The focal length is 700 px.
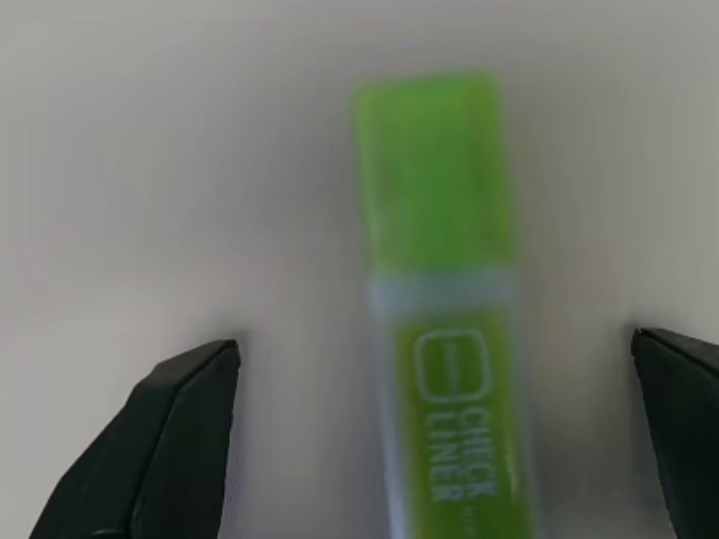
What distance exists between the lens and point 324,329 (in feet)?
0.381

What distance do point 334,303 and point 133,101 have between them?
2.02 inches

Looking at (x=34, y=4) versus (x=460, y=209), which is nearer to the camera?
(x=460, y=209)

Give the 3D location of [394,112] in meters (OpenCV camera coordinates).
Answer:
(0.006, -0.025, 0.116)

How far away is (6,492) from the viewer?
11.7cm

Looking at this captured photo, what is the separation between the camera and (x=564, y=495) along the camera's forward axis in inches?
4.34

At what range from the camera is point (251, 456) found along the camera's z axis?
0.376ft

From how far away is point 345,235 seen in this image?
11.9 cm

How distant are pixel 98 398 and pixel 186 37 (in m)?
0.065

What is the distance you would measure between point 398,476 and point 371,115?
0.192ft

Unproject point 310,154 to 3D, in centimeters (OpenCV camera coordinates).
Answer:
(-0.8, -1.9, 12.2)

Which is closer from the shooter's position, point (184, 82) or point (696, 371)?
point (696, 371)

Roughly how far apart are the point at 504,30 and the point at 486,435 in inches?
2.70

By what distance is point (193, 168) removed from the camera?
12.4cm

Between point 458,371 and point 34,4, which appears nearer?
point 458,371

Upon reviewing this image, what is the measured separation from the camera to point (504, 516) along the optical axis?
0.338ft

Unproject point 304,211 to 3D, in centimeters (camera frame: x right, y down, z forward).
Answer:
(-0.9, -1.0, 12.1)

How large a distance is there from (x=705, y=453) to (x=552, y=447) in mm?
27

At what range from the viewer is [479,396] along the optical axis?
10.6 cm

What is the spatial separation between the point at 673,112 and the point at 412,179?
0.045 meters

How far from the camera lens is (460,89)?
0.115 metres
